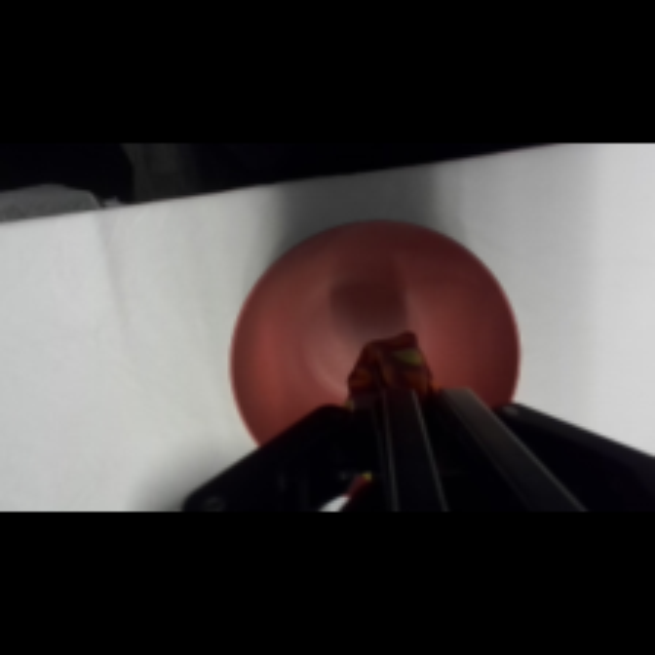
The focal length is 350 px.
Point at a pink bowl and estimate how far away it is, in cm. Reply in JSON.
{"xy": [302, 331], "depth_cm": 26.3}
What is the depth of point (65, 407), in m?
0.280
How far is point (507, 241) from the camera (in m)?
0.259
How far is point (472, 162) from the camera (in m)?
0.248
